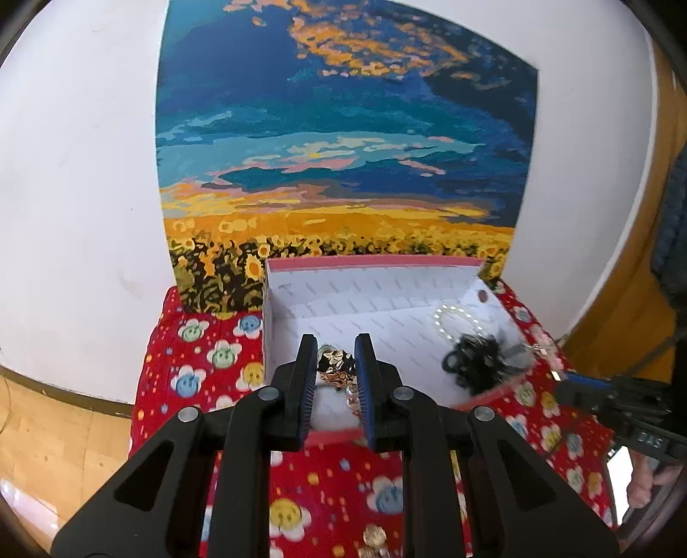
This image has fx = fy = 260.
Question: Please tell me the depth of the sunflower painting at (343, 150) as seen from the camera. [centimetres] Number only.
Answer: 25.7

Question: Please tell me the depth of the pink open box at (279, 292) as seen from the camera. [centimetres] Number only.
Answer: 29.9

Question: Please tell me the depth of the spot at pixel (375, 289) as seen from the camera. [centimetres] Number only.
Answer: 32.8

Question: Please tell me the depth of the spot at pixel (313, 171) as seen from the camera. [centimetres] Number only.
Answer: 26.3

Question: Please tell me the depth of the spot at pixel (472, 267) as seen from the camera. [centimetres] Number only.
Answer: 32.2

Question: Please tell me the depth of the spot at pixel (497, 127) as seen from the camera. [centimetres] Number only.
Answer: 26.8

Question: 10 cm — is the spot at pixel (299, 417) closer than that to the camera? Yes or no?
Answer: Yes.

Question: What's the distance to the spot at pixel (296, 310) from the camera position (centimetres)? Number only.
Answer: 32.4

